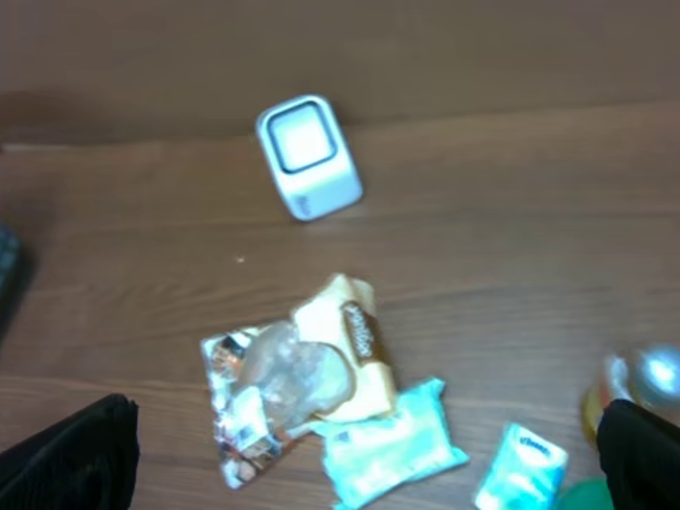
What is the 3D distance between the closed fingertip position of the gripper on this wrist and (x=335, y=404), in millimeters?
343

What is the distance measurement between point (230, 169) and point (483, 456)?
500 mm

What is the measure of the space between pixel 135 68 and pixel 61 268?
29.4 cm

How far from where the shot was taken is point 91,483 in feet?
0.279

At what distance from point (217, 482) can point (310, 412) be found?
12.1cm

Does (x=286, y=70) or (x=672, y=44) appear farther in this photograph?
(x=286, y=70)

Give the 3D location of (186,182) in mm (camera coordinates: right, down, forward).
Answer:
(-221, -106, 688)

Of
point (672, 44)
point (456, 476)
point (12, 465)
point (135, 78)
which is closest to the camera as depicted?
point (12, 465)

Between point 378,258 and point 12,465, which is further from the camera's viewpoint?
point 378,258

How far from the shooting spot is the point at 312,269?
54.9cm

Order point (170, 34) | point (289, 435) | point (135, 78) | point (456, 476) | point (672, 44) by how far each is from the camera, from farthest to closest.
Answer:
1. point (135, 78)
2. point (170, 34)
3. point (672, 44)
4. point (289, 435)
5. point (456, 476)

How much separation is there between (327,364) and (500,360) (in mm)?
167

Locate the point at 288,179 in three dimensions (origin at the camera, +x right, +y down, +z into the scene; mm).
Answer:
(-60, -89, 549)

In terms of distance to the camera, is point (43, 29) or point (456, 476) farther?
point (43, 29)

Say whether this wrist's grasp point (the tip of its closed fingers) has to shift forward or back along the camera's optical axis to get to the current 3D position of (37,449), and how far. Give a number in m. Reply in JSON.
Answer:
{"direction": "back", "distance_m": 0.021}

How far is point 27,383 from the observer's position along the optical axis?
0.584 meters

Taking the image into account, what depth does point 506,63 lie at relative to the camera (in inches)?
20.81

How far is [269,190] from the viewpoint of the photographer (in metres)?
0.633

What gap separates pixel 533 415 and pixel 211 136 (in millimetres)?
591

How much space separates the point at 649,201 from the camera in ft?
1.532

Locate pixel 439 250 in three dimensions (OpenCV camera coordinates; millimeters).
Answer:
(114, -6, 513)

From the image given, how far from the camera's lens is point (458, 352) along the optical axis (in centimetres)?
45.0

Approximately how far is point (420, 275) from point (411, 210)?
8.9 centimetres

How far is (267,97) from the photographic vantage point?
651mm

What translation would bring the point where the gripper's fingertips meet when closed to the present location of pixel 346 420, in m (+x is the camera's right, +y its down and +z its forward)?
(-0.002, 0.112, 0.315)

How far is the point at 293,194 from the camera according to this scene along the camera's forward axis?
55.6cm

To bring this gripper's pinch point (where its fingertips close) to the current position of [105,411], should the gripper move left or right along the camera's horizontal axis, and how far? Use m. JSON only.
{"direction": "left", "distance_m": 0.051}
